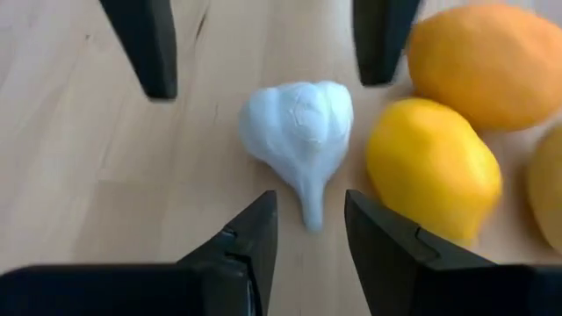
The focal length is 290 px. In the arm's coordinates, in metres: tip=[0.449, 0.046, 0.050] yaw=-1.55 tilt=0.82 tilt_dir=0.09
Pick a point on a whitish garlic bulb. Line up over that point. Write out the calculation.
Whitish garlic bulb: pixel (297, 131)
Spot straight below the gripper: (306, 228)
Gap right in the picture ~ -0.003 m
Gap up in the picture ~ 0.036 m
Picture right, in the arm's axes = (cos(yaw), sin(yaw)) = (cos(-1.55), sin(-1.55)) = (0.021, -1.000)
Picture up, in the arm's axes = (-sin(yaw), cos(yaw)) = (1.000, 0.021)
Move = gap right * picture right + gap up * picture up = -0.003 * (0.021, -1.000) + 0.036 * (1.000, 0.021) = (0.036, 0.004) m
Goal = tip + move = (0.449, 0.046) + (0.036, 0.004) = (0.485, 0.050) m
Length of the move = sqrt(0.036**2 + 0.004**2) = 0.036 m
Lined up before moving (within 0.02 m)? 0.036 >= 0.02, so no
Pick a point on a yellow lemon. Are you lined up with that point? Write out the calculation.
Yellow lemon: pixel (430, 168)
Spot straight below the gripper: (306, 228)
Gap right in the picture ~ 0.052 m
Gap up in the picture ~ 0.018 m
Picture right, in the arm's axes = (cos(yaw), sin(yaw)) = (cos(-1.55), sin(-1.55)) = (0.021, -1.000)
Picture up, in the arm's axes = (-sin(yaw), cos(yaw)) = (1.000, 0.021)
Move = gap right * picture right + gap up * picture up = 0.052 * (0.021, -1.000) + 0.018 * (1.000, 0.021) = (0.019, -0.052) m
Goal = tip + move = (0.449, 0.046) + (0.019, -0.052) = (0.468, -0.006) m
Length of the move = sqrt(0.019**2 + (-0.052)**2) = 0.055 m
Lined up (within 0.02 m)? 0.055 >= 0.02, so no
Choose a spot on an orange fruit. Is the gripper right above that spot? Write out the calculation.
Orange fruit: pixel (487, 61)
Spot straight below the gripper: (306, 228)
Gap right in the picture ~ 0.087 m
Gap up in the picture ~ 0.069 m
Picture right, in the arm's axes = (cos(yaw), sin(yaw)) = (cos(-1.55), sin(-1.55)) = (0.021, -1.000)
Picture up, in the arm's axes = (-sin(yaw), cos(yaw)) = (1.000, 0.021)
Move = gap right * picture right + gap up * picture up = 0.087 * (0.021, -1.000) + 0.069 * (1.000, 0.021) = (0.071, -0.086) m
Goal = tip + move = (0.449, 0.046) + (0.071, -0.086) = (0.520, -0.040) m
Length of the move = sqrt(0.071**2 + (-0.086)**2) = 0.112 m
Lined up (within 0.02 m)? 0.112 >= 0.02, so no
